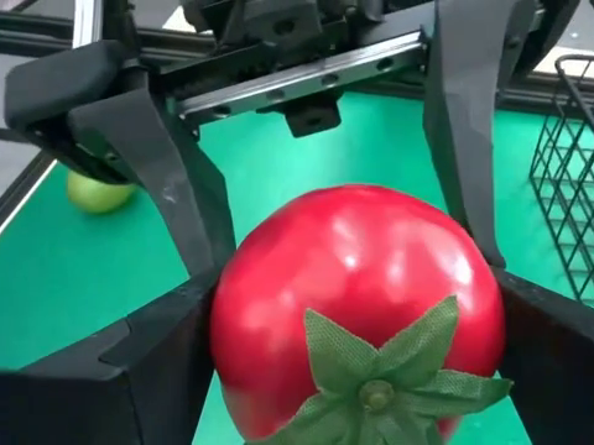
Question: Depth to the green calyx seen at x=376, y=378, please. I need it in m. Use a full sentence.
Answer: The green calyx seen at x=376, y=378 lies at roughly 0.076 m from the camera.

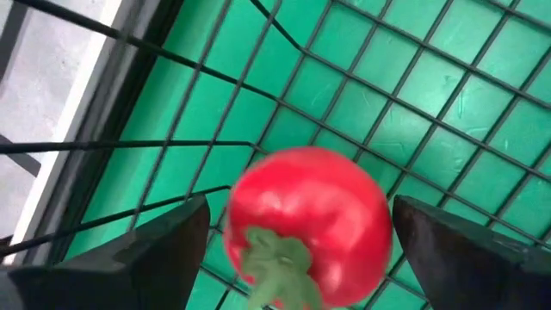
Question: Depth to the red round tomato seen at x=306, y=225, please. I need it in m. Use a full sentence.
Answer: The red round tomato seen at x=306, y=225 lies at roughly 0.082 m from the camera.

